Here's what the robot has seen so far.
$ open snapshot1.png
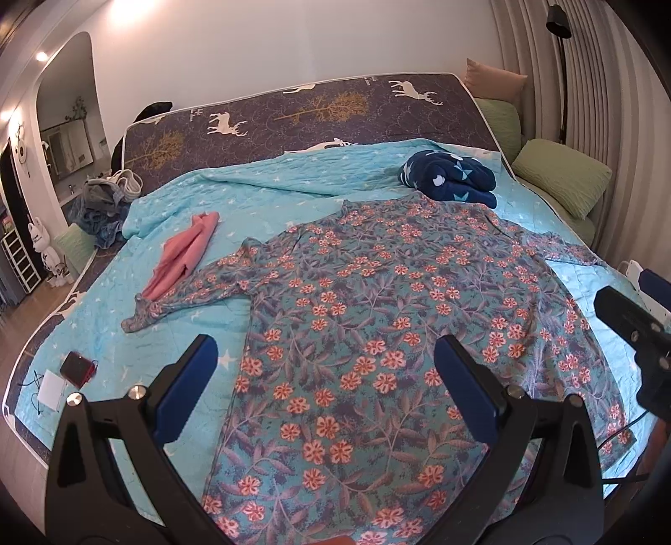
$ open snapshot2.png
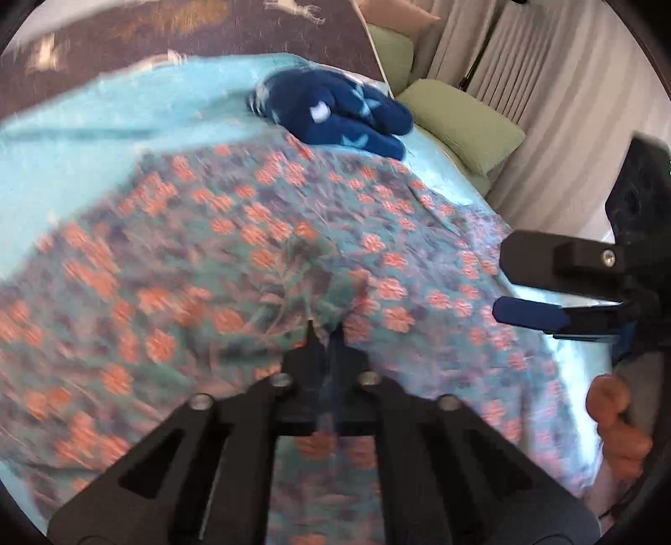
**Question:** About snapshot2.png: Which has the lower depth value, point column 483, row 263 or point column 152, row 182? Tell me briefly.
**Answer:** Point column 152, row 182 sits closer.

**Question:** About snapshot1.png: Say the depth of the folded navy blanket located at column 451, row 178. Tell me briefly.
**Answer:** Its depth is about 49.1cm.

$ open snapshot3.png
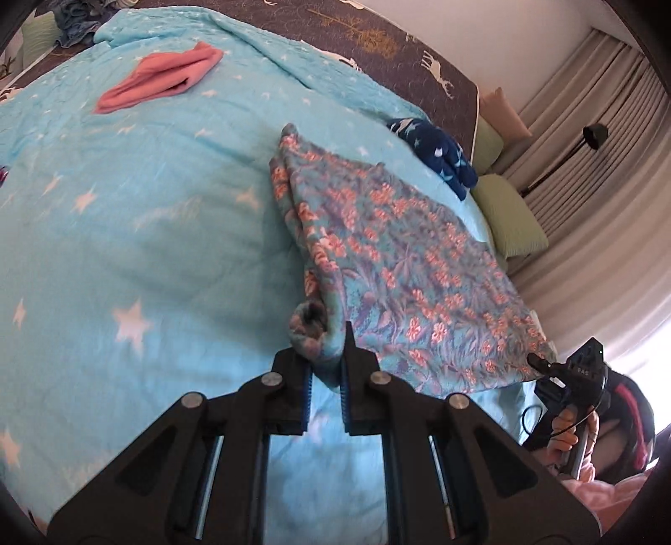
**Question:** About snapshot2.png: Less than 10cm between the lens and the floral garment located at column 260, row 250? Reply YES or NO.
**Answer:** NO

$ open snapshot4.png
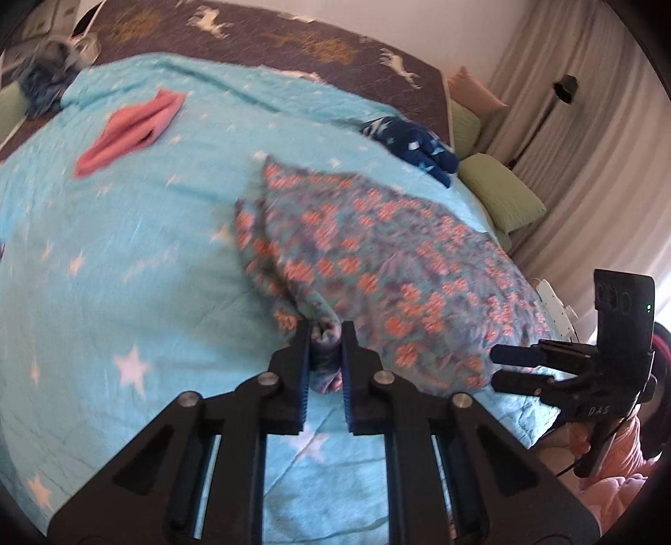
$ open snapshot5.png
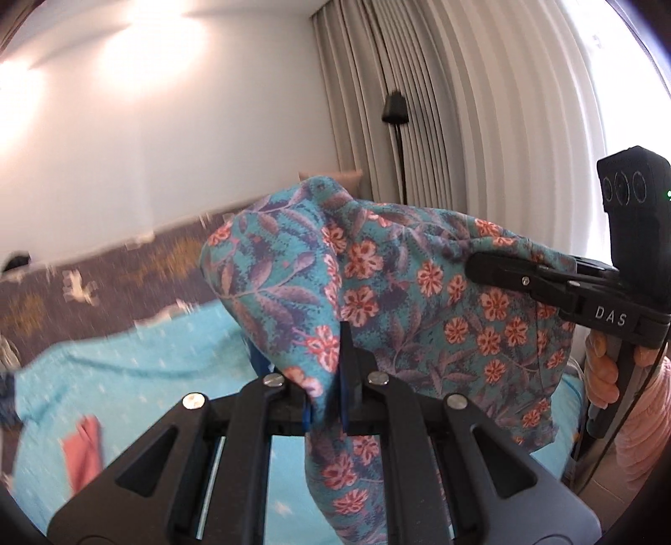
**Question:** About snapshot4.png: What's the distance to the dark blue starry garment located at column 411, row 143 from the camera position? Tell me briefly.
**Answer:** Roughly 53.2cm from the viewpoint.

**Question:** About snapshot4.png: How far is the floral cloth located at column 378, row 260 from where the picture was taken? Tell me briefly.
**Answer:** Depth: 23.7cm.

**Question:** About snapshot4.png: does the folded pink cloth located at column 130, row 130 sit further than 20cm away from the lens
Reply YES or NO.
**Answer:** YES

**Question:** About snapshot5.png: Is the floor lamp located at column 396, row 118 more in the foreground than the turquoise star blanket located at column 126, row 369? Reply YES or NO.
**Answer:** NO

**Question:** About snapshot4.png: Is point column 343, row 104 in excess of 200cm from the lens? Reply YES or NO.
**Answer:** NO

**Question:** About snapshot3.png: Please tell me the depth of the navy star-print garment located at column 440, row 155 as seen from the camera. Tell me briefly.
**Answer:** Its depth is about 53.3cm.

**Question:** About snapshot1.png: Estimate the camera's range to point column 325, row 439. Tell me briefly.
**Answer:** 16.8cm or so.

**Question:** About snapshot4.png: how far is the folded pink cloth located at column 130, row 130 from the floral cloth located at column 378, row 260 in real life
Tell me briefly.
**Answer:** Approximately 45.7cm.

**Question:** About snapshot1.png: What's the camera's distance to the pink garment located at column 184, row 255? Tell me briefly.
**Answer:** I'd say 46.3cm.

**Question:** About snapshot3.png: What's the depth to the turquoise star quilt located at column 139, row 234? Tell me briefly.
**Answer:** It's about 14.0cm away.

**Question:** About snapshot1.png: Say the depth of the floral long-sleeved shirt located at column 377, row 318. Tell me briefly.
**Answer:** It's about 26.3cm away.

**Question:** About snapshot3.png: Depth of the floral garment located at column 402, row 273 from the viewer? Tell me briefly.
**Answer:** Around 21.6cm.

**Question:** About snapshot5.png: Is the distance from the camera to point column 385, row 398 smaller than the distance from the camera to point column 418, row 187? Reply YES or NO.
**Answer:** YES

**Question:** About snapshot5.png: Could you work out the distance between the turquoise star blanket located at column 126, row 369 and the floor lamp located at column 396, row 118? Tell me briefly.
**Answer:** Close to 141.3cm.

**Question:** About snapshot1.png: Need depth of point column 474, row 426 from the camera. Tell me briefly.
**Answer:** I'd estimate 6.5cm.

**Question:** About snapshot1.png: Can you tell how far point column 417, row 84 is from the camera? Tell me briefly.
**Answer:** Around 100.4cm.

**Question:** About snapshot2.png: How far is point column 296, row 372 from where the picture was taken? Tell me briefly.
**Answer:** 8.8cm, roughly.

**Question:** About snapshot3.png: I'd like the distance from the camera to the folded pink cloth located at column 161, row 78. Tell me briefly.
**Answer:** Somewhere near 27.1cm.

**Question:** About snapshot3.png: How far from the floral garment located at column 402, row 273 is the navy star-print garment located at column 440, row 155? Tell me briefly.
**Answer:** About 46.7cm.

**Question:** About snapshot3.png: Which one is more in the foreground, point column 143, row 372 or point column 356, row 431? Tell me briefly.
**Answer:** Point column 356, row 431, by the look of it.

